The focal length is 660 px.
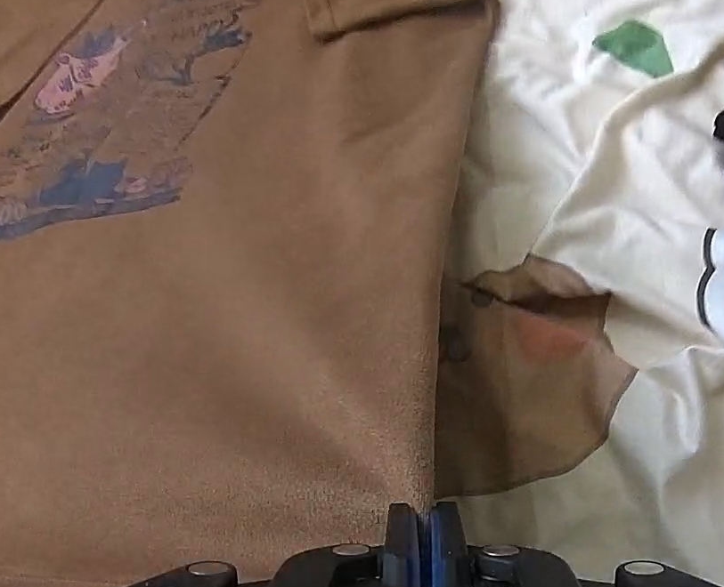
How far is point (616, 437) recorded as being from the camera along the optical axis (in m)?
0.278

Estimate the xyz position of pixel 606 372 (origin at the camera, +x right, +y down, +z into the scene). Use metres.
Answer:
(0.113, 0.035, 0.292)

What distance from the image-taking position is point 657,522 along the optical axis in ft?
0.839

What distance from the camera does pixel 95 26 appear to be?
54.7cm

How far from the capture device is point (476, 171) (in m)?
0.364

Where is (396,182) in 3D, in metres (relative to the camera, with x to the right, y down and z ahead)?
(0.018, -0.061, 0.361)

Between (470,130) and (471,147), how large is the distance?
11mm

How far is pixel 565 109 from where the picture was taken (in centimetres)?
35.9

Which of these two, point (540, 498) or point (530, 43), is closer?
point (540, 498)

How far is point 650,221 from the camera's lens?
312 mm

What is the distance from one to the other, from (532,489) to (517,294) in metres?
0.096

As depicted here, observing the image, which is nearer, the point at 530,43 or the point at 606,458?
the point at 606,458

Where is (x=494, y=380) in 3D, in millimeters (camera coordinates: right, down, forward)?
(64, 41, 313)

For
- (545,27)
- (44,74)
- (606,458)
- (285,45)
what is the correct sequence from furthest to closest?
(44,74) > (285,45) > (545,27) > (606,458)

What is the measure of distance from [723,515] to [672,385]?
0.065 m

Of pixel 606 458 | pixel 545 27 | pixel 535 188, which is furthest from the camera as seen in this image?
pixel 545 27

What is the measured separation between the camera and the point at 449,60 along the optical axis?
1.294ft

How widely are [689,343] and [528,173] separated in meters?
0.128

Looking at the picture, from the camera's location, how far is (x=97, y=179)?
458 mm

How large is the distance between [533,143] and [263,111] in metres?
0.180

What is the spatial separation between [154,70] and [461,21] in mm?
242

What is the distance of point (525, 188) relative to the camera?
34.8 centimetres
